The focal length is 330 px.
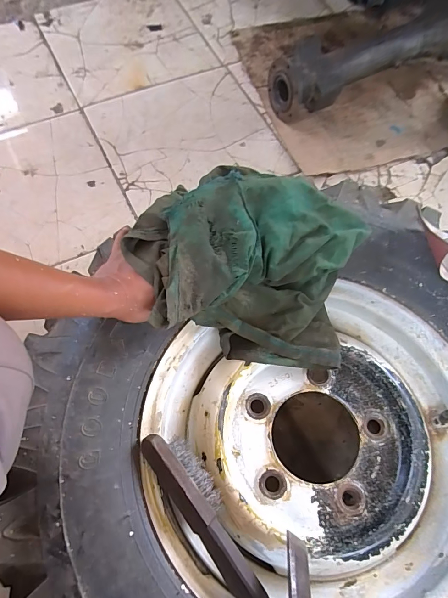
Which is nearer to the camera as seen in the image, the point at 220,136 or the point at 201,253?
the point at 201,253

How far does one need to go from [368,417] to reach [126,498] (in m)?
0.321

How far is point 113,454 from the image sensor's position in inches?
13.93

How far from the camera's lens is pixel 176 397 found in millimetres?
444

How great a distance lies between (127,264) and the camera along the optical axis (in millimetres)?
406

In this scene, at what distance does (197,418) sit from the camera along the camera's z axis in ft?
1.381

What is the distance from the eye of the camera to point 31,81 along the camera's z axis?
0.899 m

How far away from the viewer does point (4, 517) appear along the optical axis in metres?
0.318

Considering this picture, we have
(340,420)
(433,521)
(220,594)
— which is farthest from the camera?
(340,420)

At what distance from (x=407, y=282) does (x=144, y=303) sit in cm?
36.2

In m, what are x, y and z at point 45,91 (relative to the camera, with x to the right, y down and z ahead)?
(-0.453, -0.507, 0.888)

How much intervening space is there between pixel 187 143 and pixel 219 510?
78.2 centimetres

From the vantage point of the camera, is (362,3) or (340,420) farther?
(362,3)

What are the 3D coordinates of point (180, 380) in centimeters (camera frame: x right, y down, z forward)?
(-6.3, 11.9, 45.3)

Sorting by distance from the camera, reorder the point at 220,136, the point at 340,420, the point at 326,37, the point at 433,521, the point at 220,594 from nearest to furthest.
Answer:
1. the point at 220,594
2. the point at 433,521
3. the point at 340,420
4. the point at 220,136
5. the point at 326,37

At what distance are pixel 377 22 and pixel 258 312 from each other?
3.556ft

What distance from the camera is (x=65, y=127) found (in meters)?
0.833

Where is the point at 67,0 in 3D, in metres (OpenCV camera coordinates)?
(-0.451, -0.828, 1.040)

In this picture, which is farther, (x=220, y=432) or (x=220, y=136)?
(x=220, y=136)

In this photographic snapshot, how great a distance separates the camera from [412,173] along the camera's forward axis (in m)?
0.858

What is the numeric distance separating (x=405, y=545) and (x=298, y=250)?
15.38 inches

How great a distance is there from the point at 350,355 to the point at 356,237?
15.5cm

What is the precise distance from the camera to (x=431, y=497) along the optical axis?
42.2cm
